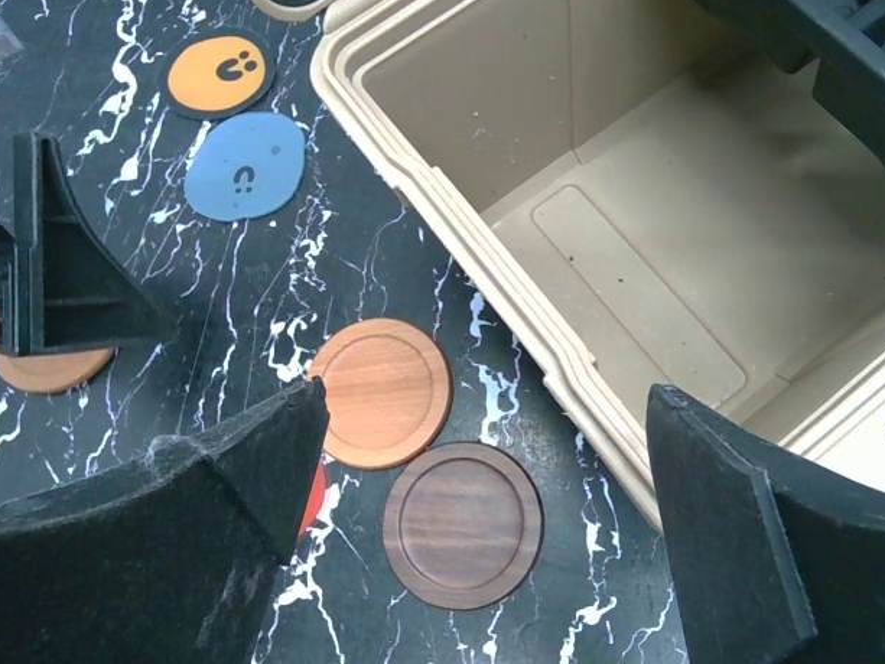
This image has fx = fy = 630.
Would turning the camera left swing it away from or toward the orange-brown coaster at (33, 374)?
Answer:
Toward.
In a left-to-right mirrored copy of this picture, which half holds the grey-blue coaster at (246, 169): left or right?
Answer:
Right.
